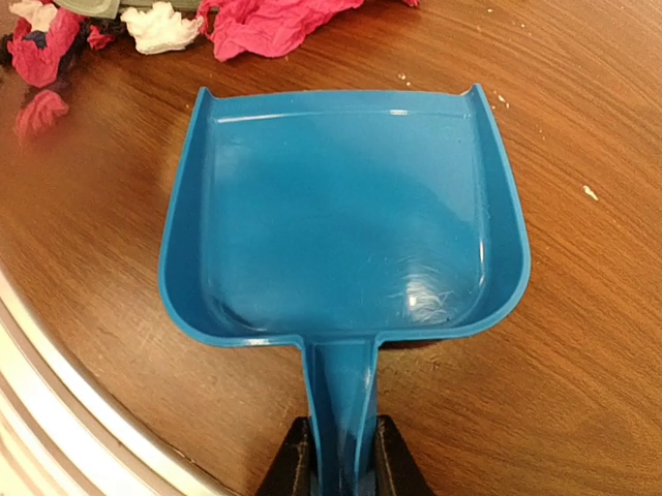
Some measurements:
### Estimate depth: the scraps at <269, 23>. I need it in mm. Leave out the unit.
148

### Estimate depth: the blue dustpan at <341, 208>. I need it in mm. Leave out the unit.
129

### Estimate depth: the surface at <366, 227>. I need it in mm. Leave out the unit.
127

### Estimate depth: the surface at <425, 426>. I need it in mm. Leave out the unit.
109

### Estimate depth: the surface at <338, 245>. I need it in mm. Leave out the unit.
125

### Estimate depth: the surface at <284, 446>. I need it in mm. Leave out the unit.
71

